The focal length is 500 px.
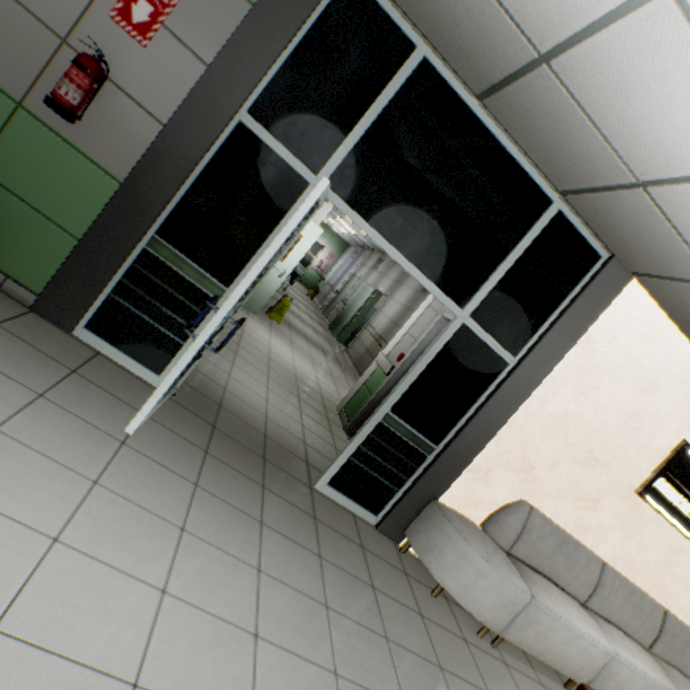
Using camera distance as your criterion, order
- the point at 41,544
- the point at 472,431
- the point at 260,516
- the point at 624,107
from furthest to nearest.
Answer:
the point at 472,431, the point at 260,516, the point at 624,107, the point at 41,544

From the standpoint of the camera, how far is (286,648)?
2.45 m

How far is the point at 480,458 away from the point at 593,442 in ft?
3.94

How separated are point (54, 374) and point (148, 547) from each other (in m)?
1.42

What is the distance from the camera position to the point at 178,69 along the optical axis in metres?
3.69

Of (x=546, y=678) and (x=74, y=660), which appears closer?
(x=74, y=660)

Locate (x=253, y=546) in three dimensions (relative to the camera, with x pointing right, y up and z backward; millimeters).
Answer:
(-548, -1244, -3060)

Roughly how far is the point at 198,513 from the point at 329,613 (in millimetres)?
990

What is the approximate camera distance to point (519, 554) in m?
4.54

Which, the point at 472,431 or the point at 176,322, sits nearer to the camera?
the point at 176,322

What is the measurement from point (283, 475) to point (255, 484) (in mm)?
522

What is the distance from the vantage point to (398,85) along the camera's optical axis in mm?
3872

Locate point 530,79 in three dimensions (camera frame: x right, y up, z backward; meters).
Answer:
(1.17, 1.64, -3.18)

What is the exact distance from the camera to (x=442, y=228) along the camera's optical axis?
13.7 feet

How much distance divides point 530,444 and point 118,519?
3.59m

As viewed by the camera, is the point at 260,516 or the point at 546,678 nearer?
the point at 260,516

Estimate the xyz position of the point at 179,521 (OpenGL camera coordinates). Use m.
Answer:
(-0.90, -0.98, -2.81)

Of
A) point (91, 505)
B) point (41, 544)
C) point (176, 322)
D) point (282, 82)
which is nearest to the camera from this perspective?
point (41, 544)

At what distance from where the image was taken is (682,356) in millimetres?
4638

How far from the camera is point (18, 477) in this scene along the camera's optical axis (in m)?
2.35

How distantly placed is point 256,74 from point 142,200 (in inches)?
46.6

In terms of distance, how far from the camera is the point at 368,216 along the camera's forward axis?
408 cm

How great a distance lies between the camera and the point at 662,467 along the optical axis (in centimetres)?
484
